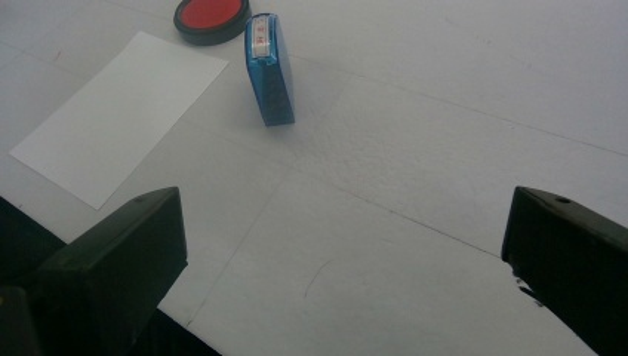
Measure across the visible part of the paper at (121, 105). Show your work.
True size ≈ 14.8 cm
Opposite edges: (53, 181), (176, 44)
Size in the image = sqrt((176 - 53)^2 + (181 - 44)^2) = 184 px
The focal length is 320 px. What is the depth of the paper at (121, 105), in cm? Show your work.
Distance from the camera = focal length * true size / size in the image = 320 * 14.8 / 184 = 25.7 cm
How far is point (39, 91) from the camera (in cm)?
27.8
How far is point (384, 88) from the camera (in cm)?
23.5
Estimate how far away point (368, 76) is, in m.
0.24
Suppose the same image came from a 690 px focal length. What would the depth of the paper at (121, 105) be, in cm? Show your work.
Distance from the camera = focal length * true size / size in the image = 690 * 14.8 / 184 = 55.5 cm
